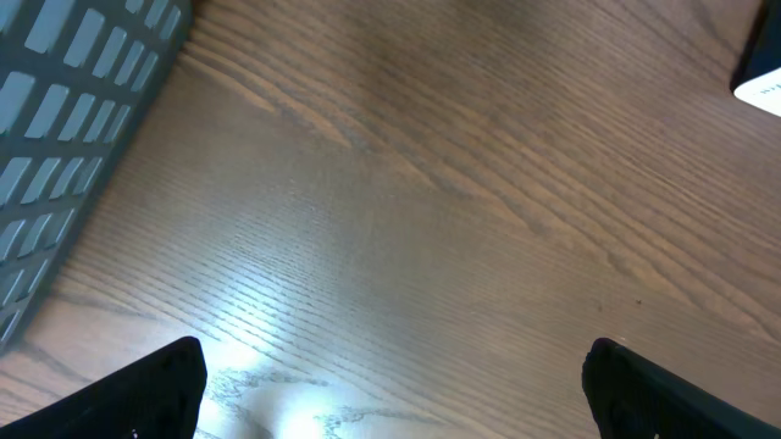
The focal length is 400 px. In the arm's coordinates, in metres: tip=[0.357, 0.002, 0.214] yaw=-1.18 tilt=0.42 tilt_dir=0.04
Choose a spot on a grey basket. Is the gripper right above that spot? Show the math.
Grey basket: at (88, 49)
Where the gripper would land: (349, 243)
Gap right in the picture ≈ -0.124 m
Gap up in the picture ≈ 0.106 m
Picture right, in the arm's axes = (cos(yaw), sin(yaw)) = (cos(-1.18), sin(-1.18)) = (0.381, -0.925)
Picture up, in the arm's axes = (-sin(yaw), cos(yaw)) = (0.925, 0.381)
Move = gap right * picture right + gap up * picture up = -0.124 * (0.381, -0.925) + 0.106 * (0.925, 0.381) = (0.051, 0.155) m
New position = tip + move = (0.357, 0.002) + (0.051, 0.155) = (0.408, 0.157) m
Length of the move = sqrt(0.051^2 + 0.155^2) = 0.163 m
Lined up (within 0.02 m)? 0.163 >= 0.02, so no
